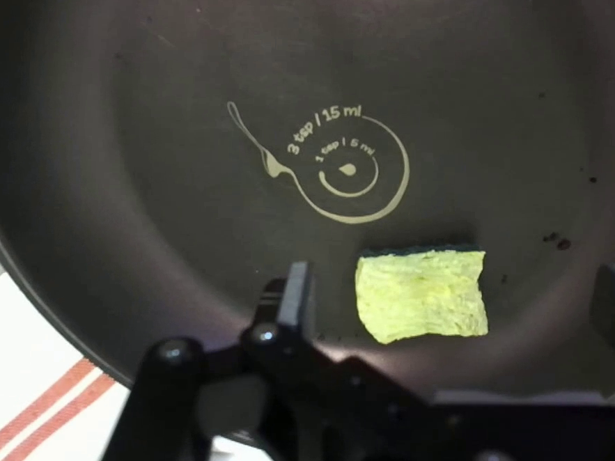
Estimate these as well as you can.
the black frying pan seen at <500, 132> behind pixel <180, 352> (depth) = 11.1 centimetres
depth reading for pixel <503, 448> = 7.7 centimetres
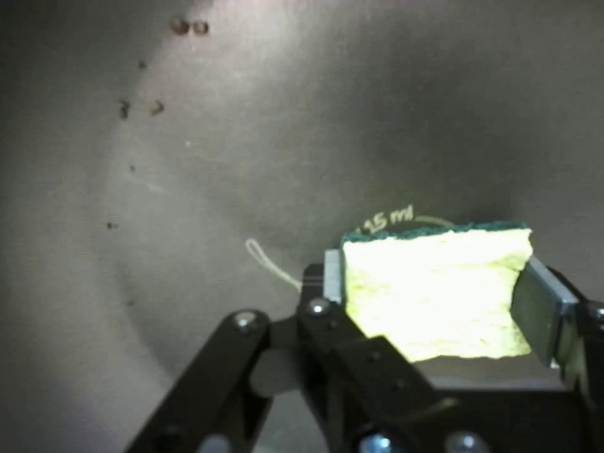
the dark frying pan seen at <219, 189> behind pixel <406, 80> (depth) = 2.5 centimetres
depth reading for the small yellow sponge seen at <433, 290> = 15.3 centimetres
